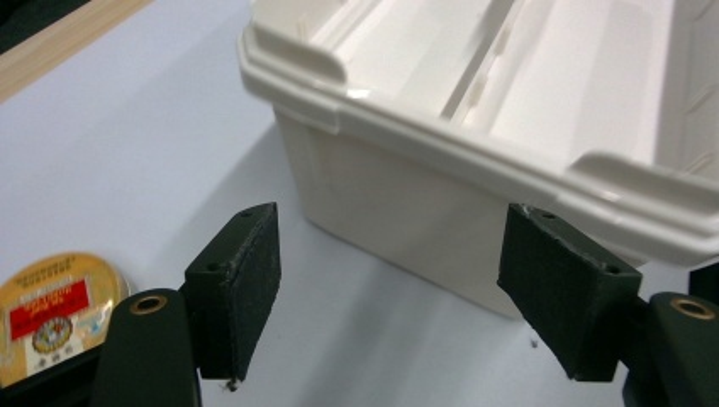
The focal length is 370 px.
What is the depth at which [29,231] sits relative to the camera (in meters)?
0.24

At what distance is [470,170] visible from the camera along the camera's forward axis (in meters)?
0.13

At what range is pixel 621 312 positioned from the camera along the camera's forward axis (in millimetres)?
69

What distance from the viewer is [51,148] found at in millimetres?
274

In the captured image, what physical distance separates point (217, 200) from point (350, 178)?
122 mm

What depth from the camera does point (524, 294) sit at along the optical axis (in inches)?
3.54

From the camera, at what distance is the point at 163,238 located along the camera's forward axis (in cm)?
23.6

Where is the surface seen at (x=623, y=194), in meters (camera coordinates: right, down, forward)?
(0.086, -0.003, 0.119)

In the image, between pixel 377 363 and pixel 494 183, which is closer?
pixel 494 183

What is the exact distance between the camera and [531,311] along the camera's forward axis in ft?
0.29

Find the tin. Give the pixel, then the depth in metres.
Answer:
(55,309), 0.189 metres

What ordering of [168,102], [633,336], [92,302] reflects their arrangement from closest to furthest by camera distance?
[633,336]
[92,302]
[168,102]

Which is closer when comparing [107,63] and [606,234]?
[606,234]

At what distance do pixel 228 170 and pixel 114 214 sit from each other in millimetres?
79

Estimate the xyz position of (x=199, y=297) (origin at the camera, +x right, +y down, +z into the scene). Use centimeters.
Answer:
(-3.0, 1.8, 6.9)

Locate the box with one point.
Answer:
(473, 128)

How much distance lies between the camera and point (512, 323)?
211 mm

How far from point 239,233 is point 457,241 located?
11.6cm

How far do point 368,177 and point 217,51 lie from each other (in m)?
0.25
